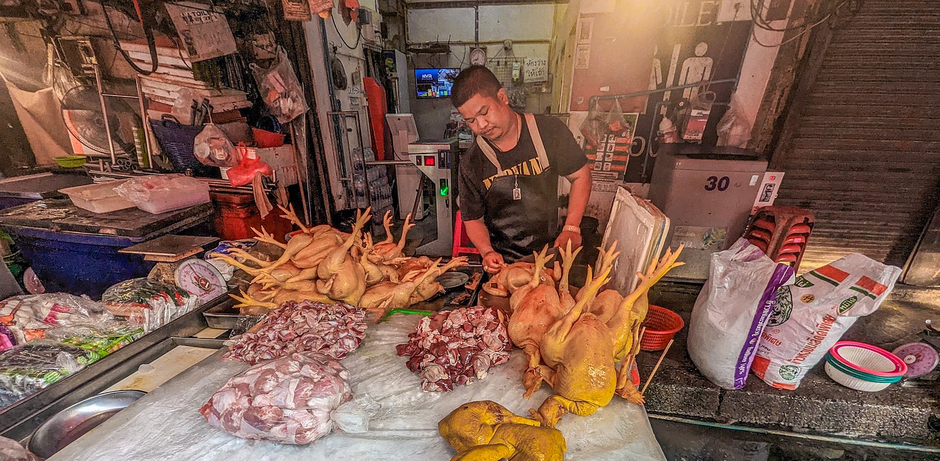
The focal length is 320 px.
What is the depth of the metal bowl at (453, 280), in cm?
268.6
